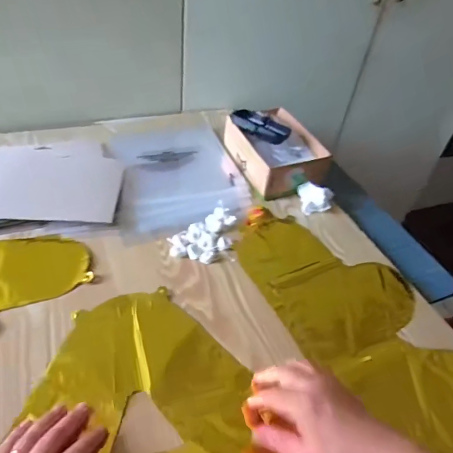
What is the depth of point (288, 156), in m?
0.675
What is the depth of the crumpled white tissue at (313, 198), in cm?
66.4
